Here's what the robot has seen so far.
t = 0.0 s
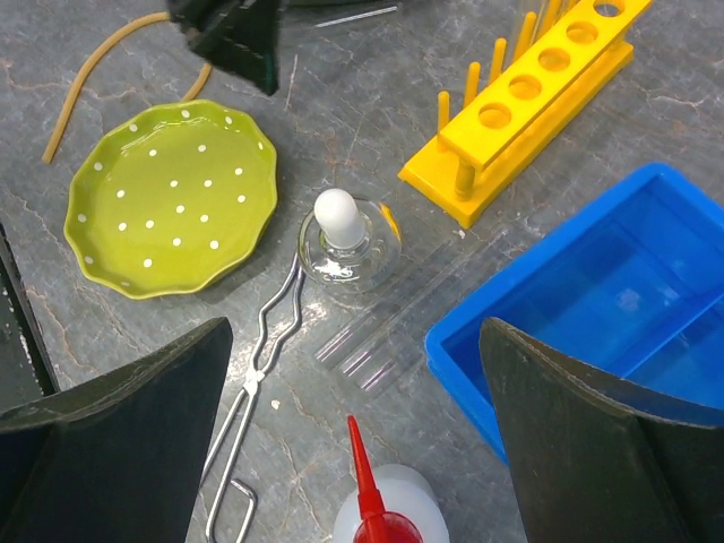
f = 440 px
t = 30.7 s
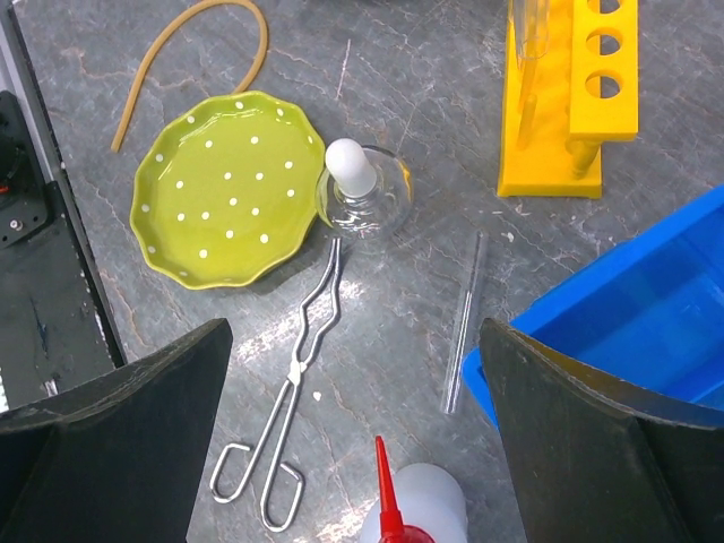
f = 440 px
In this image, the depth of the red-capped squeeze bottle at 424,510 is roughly 23.1 centimeters.
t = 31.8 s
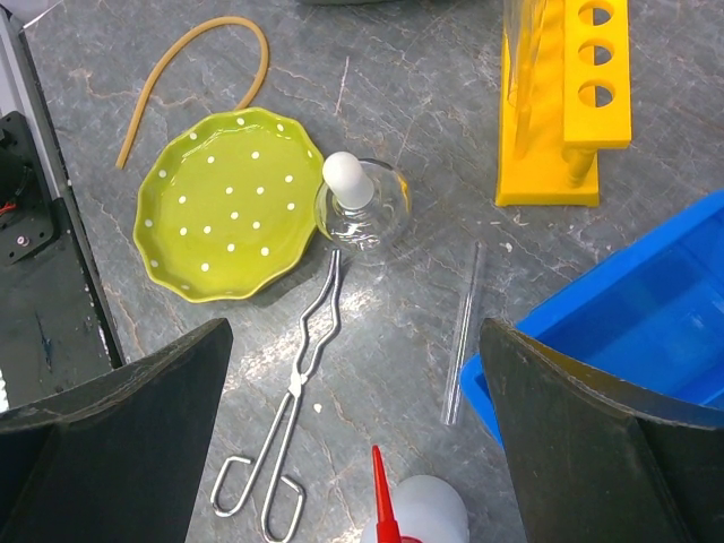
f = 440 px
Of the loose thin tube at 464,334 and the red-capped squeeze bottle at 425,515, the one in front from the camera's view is the red-capped squeeze bottle.
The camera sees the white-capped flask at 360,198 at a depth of 31.7 centimeters.
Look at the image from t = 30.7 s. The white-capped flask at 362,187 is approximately 7.4 centimeters in width.
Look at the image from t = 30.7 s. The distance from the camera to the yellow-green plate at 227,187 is 41.8 centimeters.
